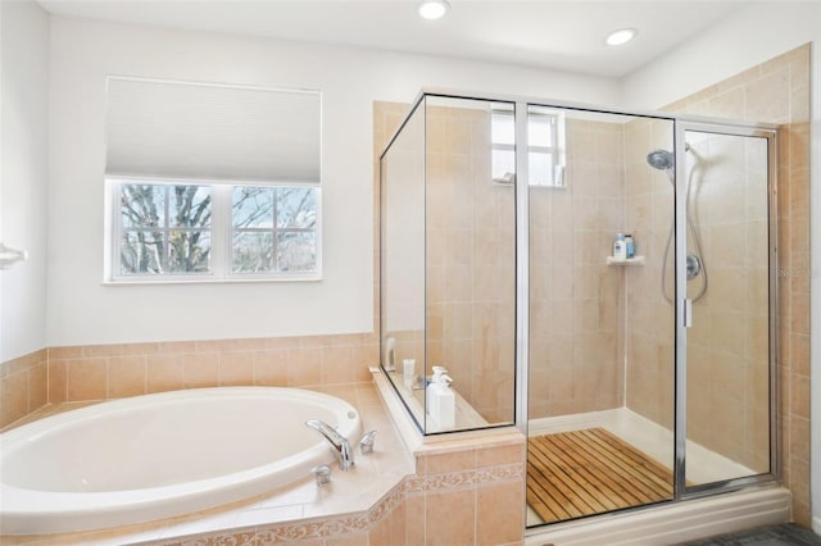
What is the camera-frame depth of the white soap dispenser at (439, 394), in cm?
157.4
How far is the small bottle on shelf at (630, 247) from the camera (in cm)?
191.1
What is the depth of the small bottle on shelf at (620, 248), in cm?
190.6
